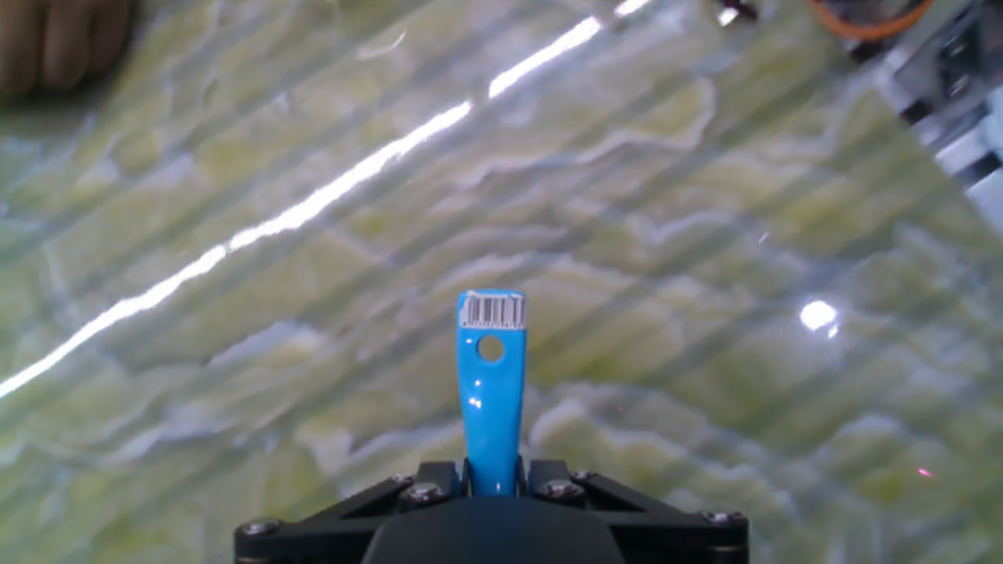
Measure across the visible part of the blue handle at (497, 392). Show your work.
Physical size ≈ 1.4 cm
Opposite edges: (459, 392), (522, 392)
Size in the image = 522 - 459 = 63 px
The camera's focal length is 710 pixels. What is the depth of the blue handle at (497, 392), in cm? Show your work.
Depth = focal length * physical size / size in the image = 710 * 1.4 / 63 = 15.8 cm
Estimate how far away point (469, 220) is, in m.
0.360
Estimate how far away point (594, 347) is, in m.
0.342
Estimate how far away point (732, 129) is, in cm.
35.7
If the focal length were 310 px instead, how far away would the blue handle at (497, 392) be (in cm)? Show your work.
Depth = focal length * physical size / size in the image = 310 * 1.4 / 63 = 6.9 cm
